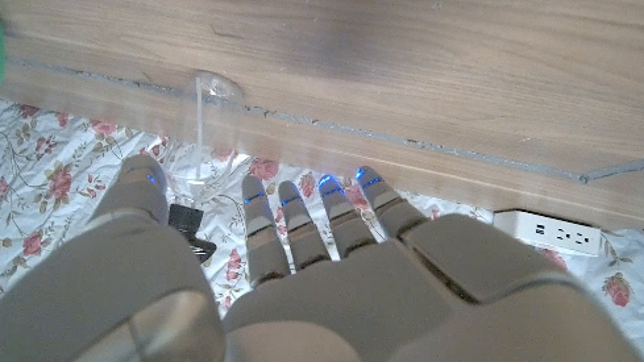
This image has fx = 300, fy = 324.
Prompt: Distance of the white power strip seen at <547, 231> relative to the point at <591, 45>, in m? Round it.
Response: 0.44 m.

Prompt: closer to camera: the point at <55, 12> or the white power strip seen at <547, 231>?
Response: The point at <55, 12>.

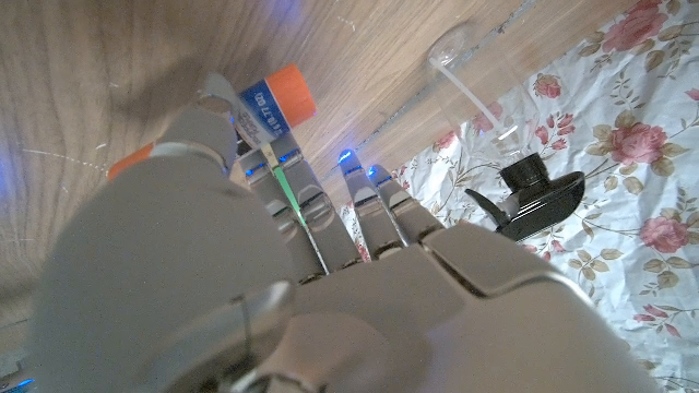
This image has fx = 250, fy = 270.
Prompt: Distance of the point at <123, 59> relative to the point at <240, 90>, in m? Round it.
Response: 0.06 m.

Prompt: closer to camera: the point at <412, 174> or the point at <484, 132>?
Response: The point at <484, 132>.

